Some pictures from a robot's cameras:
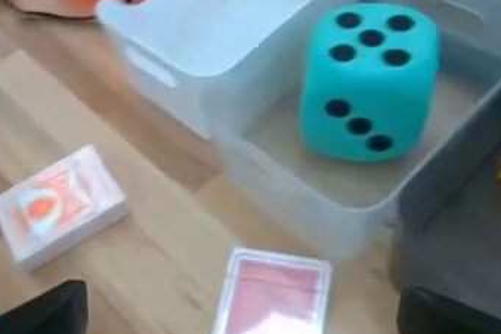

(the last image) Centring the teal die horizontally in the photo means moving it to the left.
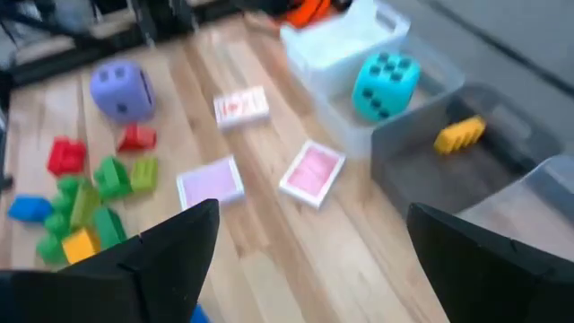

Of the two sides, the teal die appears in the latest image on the right.
